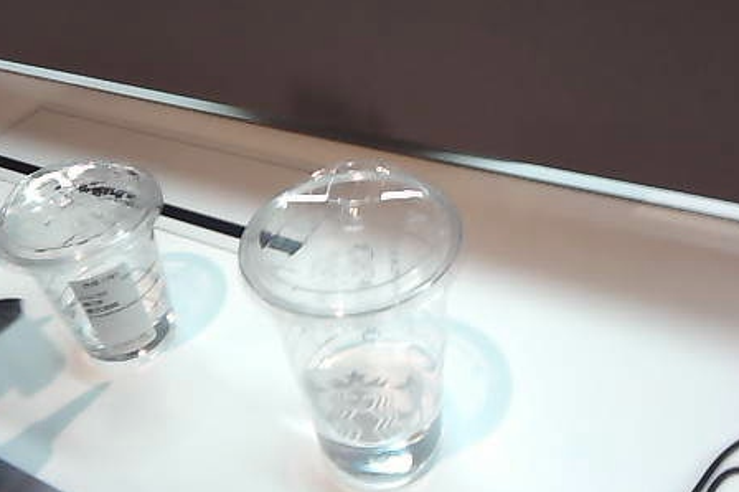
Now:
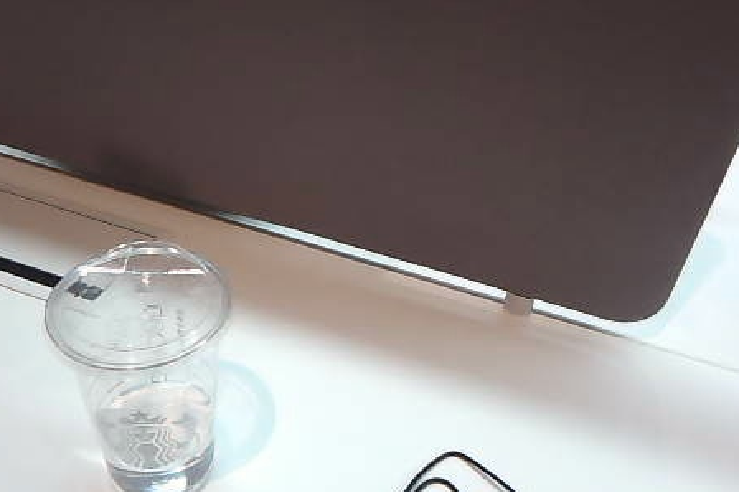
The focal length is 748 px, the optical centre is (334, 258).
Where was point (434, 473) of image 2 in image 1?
[737, 460]
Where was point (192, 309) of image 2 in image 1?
[410, 248]
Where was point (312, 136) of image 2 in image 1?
[542, 39]
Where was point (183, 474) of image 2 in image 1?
[408, 451]
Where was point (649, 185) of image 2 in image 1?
out of view
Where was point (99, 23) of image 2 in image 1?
out of view
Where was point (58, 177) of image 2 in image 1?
[251, 128]
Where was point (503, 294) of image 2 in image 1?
out of view
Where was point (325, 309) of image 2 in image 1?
[563, 255]
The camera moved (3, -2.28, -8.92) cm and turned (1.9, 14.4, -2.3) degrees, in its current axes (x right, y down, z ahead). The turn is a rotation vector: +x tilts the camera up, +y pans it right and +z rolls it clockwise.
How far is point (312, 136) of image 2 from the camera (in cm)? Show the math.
Match in image 1: (542, 39)
Lens distortion: small
Without the rotation = (542, 39) rotated by (-1.9, -14.4, 2.3) degrees = (356, 78)
Shift in y = 78 - 136 = -58 px
Pixels from centre = 78 - 258 = -180 px
Depth = (focal length * move down - pixels from centre * move ahead) / shift = (748 * (-2.28) - (-180) * (-8.92)) / (-58) = (-1705.44 - 1605.6) / (-58) = -3311.04 / (-58) = 57.1 cm
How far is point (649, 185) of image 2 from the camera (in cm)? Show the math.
Match in image 1: out of view, so can't triangulate
Depth by eye ≈ 50.0 cm
